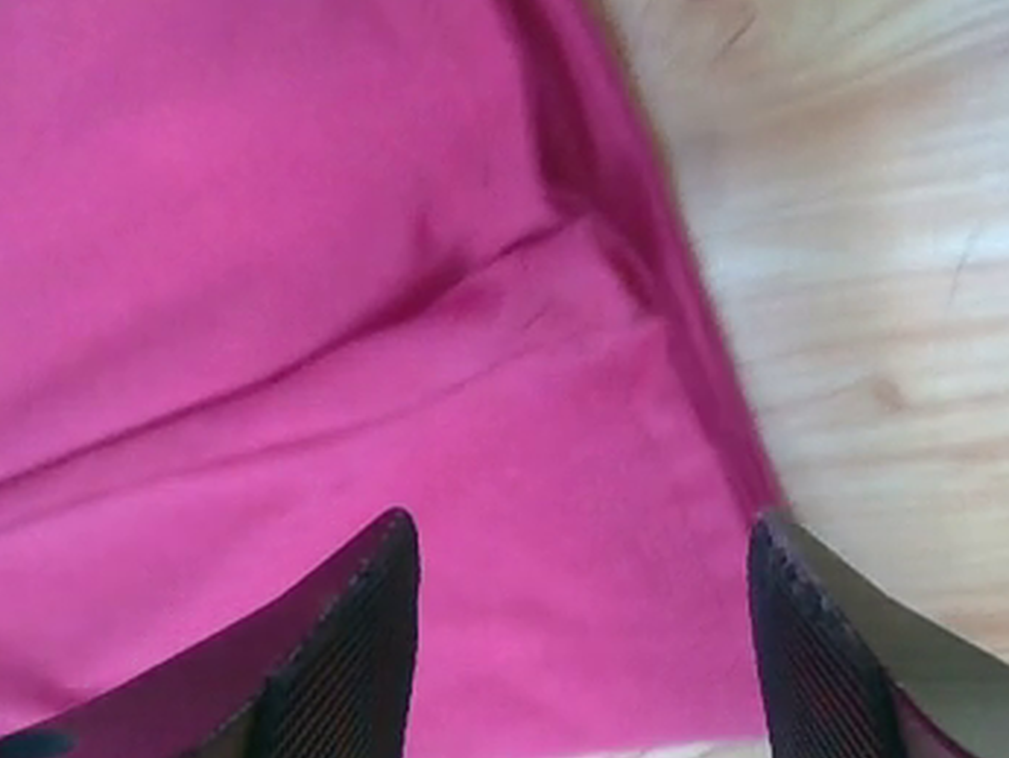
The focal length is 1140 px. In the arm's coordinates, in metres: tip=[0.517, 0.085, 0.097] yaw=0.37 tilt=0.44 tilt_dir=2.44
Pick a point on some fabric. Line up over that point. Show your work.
Fabric: pixel (258, 235)
Going straight down, the gripper lands at: (672, 314)
Error right in the picture: about -0.081 m
Error up in the picture: about 0.009 m
Picture right, in the arm's axes = (cos(yaw), sin(yaw)) = (cos(0.37), sin(0.37)) = (0.932, 0.362)
Picture up, in the arm's axes = (-sin(yaw), cos(yaw)) = (-0.362, 0.932)
Move = error right * picture right + error up * picture up = -0.081 * (0.932, 0.362) + 0.009 * (-0.362, 0.932) = (-0.079, -0.021) m
Target = tip + move = (0.517, 0.085) + (-0.079, -0.021) = (0.438, 0.064) m
Length of the move = sqrt((-0.079)^2 + (-0.021)^2) = 0.082 m
Lined up already (within 0.02 m)? 0.082 >= 0.02, so no
